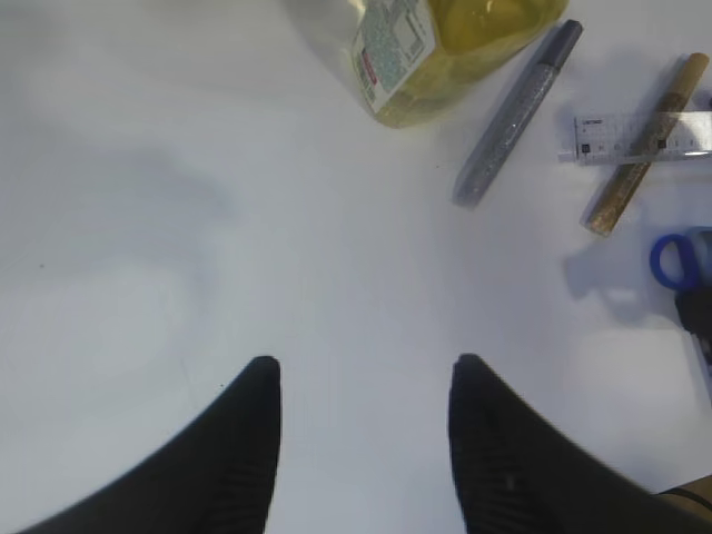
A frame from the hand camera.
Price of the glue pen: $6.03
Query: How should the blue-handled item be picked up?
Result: Grip it gently by the blue loop and keep clear of the other end in case it is sharp.
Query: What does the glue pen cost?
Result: $6.03
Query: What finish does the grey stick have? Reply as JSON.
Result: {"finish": "glittery"}
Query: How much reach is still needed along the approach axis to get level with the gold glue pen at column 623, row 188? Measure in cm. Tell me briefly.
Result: 23.0 centimetres ahead.
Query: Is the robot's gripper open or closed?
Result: Open, holding nothing
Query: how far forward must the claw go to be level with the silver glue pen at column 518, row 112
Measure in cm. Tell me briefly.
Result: 23.4 centimetres more.
